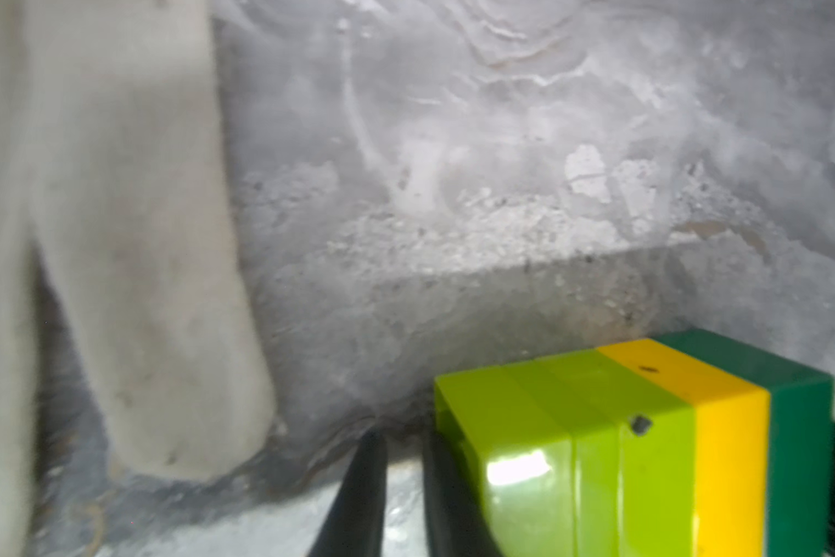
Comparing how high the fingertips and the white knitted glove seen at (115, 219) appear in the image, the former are lower.
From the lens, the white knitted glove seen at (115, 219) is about 2.7 inches away.
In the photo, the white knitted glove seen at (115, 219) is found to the left of the gripper.
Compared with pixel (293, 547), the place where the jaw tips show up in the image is higher.
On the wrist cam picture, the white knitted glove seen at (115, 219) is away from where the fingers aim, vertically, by 2.4 inches up.
